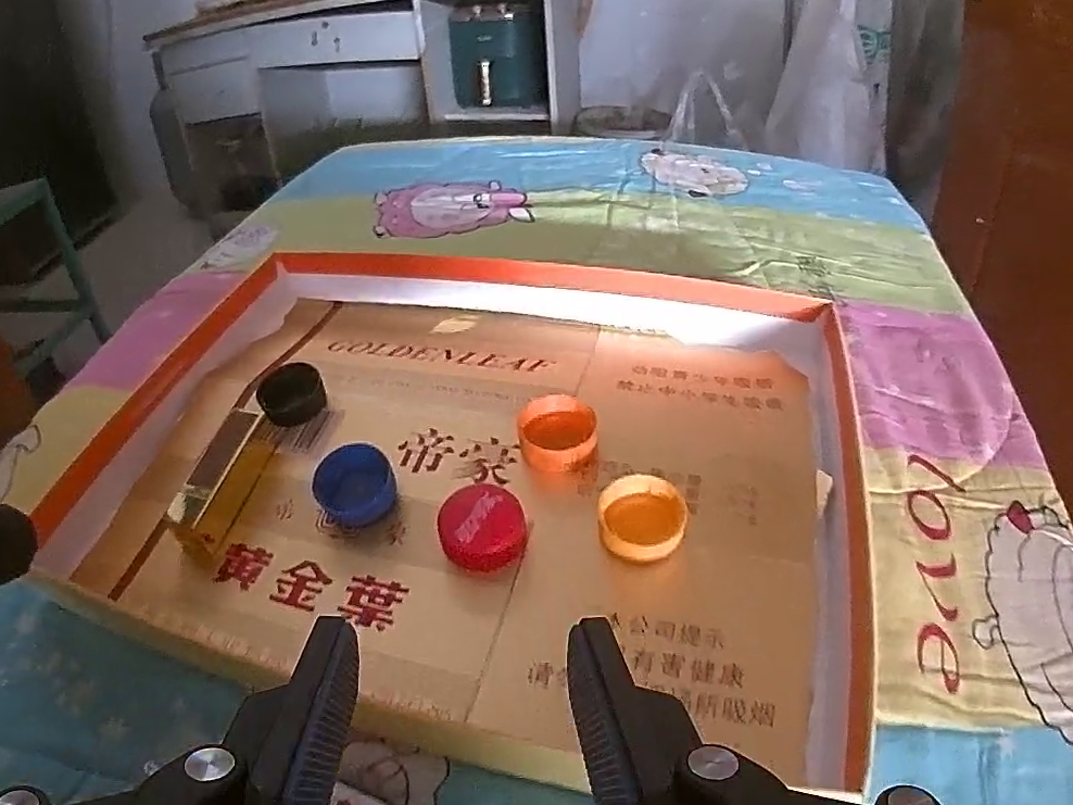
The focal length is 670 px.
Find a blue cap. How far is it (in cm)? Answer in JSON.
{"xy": [356, 479], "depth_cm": 24.6}
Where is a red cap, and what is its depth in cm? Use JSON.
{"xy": [482, 529], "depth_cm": 22.3}
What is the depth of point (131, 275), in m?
1.979
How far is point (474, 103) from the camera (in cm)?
159.4
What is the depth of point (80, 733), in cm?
19.4
